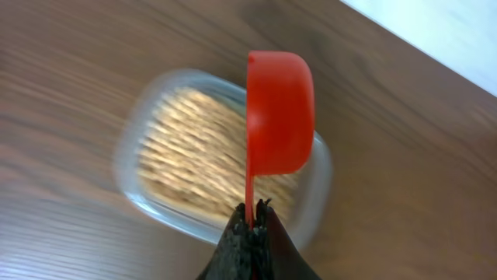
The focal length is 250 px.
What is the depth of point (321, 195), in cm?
30.8
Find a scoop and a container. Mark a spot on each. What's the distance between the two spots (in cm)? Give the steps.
Scoop: at (280, 89), depth ≈ 10.6 cm
Container: at (199, 226), depth ≈ 19.0 cm
Offset across the image ≈ 10.0 cm
Depth offset = 19.0 - 10.6 = 8.4 cm
Straight-line distance = sqrt(offset across the image^2 + depth offset^2) = sqrt(10.0^2 + 8.4^2) = 13.1 cm
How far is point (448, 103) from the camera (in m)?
0.406
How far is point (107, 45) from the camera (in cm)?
25.1
